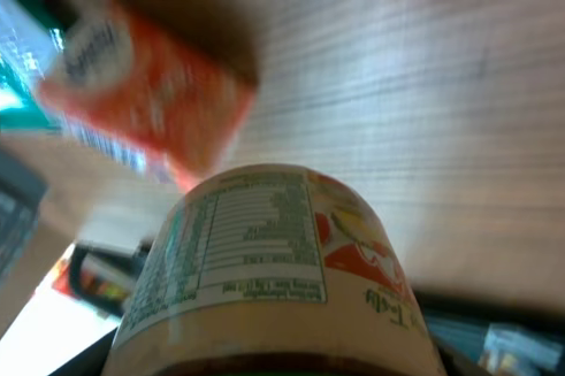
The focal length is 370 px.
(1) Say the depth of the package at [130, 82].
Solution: Roughly 5.7 inches
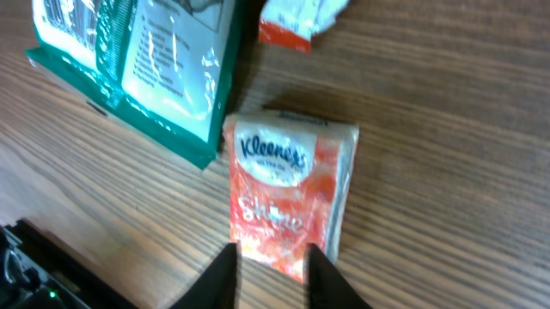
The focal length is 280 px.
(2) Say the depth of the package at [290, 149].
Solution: Roughly 4.3 inches
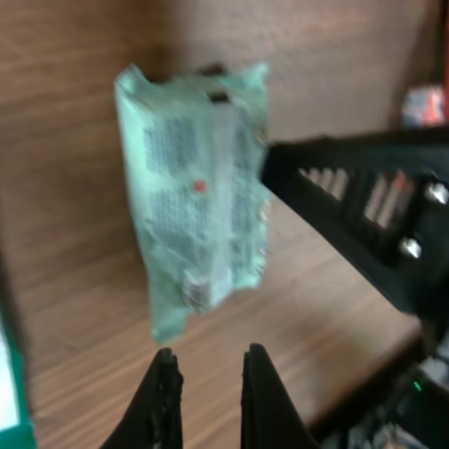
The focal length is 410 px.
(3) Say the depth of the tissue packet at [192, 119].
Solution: Roughly 6.4 inches
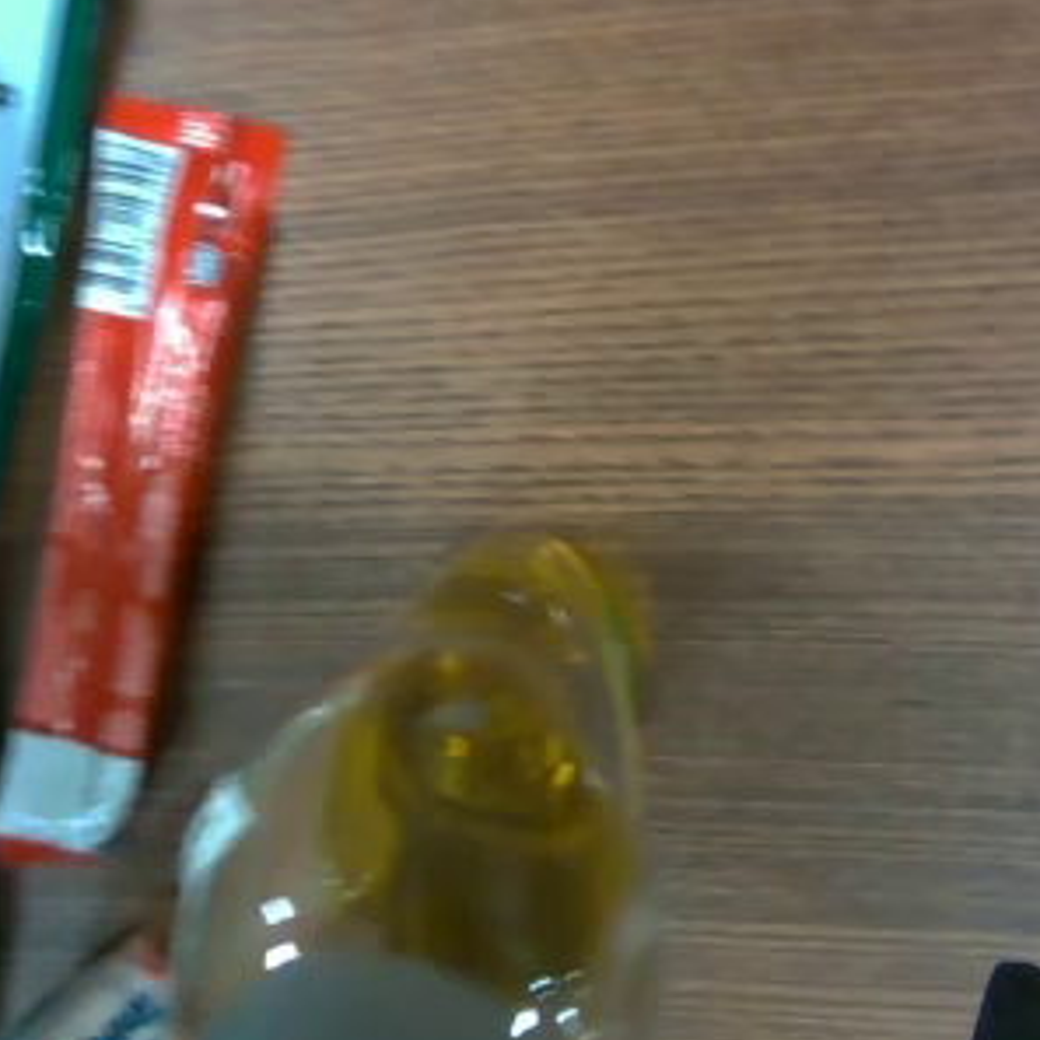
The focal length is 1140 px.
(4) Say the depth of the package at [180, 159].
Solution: Roughly 8.1 inches
